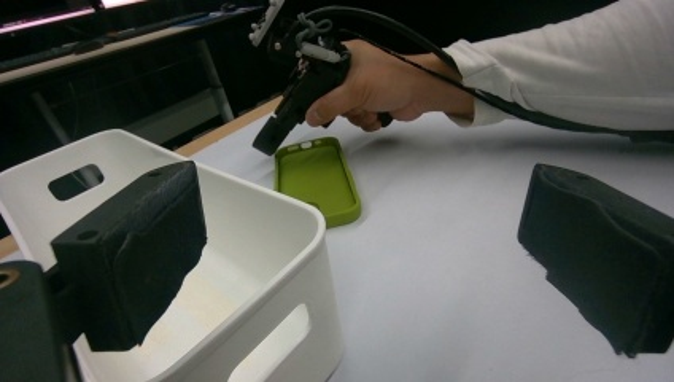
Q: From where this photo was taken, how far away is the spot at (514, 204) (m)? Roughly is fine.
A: 0.28 metres
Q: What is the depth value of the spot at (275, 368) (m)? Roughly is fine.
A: 0.14 metres
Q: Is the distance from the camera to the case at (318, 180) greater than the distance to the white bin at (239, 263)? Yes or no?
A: Yes
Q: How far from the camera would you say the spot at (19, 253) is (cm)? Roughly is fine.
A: 37 centimetres
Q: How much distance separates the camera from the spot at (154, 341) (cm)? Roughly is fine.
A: 22 centimetres
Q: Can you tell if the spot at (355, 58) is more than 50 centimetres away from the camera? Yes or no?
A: No
